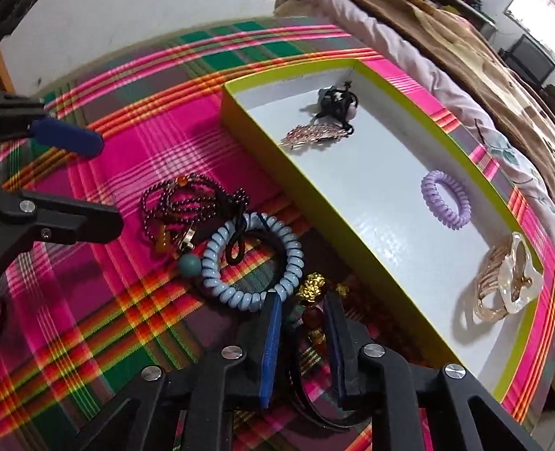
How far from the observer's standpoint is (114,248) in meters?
0.132

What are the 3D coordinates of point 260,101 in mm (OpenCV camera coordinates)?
(-15, -99, 196)

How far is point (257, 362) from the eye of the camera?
0.072 meters

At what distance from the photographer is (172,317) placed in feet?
0.407

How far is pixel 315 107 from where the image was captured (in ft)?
0.697

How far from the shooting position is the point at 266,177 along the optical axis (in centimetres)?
17.2

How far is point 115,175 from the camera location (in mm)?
152

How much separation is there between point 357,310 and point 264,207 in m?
0.082

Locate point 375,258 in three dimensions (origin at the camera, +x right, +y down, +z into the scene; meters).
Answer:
(0.047, 0.016, 0.122)

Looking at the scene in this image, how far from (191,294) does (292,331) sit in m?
0.055

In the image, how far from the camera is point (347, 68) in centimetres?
22.3

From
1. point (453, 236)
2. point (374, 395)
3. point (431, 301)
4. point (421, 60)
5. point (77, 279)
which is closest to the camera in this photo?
point (374, 395)

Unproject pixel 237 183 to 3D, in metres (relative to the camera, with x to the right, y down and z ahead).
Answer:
(-0.025, -0.027, 0.167)

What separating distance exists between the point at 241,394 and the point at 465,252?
0.196 m

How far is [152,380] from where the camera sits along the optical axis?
0.209 feet

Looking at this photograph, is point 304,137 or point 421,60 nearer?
point 304,137

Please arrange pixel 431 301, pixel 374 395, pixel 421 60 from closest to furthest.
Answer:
pixel 374 395 < pixel 431 301 < pixel 421 60

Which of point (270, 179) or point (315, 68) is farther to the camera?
point (315, 68)

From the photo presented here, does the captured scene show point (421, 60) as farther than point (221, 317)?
Yes

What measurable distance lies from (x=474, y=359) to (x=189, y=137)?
0.263 metres

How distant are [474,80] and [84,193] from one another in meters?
0.862

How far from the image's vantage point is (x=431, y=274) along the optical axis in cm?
16.0

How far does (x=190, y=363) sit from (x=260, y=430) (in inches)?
1.94
